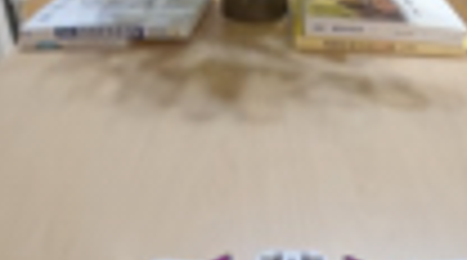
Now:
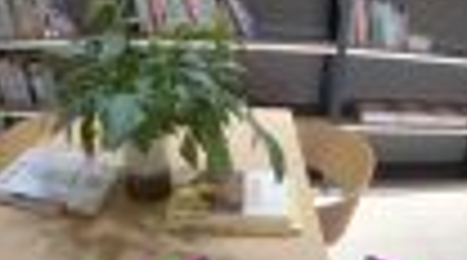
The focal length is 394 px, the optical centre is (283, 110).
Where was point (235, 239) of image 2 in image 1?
[399, 60]
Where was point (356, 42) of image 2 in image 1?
out of view
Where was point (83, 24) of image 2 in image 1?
out of view
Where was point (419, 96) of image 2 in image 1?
out of view
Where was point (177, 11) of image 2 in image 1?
out of view
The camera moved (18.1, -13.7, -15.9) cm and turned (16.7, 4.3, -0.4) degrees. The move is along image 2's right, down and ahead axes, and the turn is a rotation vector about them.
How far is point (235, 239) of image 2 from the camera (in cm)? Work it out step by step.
In image 1: (399, 60)
Lens distortion: too large to triangulate
Estimated depth: about 61.6 cm
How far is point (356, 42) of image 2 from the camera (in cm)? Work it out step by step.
In image 1: out of view, so can't triangulate
Estimated depth: about 207.2 cm
